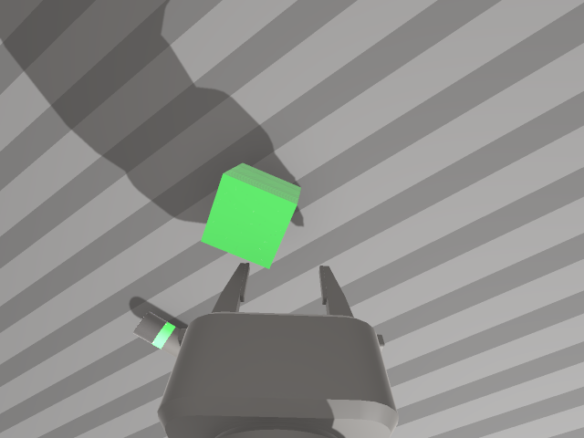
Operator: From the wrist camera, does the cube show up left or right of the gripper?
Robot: Left.
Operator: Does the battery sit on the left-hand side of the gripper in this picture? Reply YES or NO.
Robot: YES.
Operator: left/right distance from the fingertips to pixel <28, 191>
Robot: Left by 18.4 centimeters.
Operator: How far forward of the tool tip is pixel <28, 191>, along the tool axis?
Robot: ~5.1 centimeters.
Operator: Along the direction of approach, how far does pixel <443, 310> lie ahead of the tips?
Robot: ~0.7 centimeters.
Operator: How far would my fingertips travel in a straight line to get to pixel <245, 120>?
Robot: ~9.4 centimeters.
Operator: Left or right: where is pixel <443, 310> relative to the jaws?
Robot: Right.
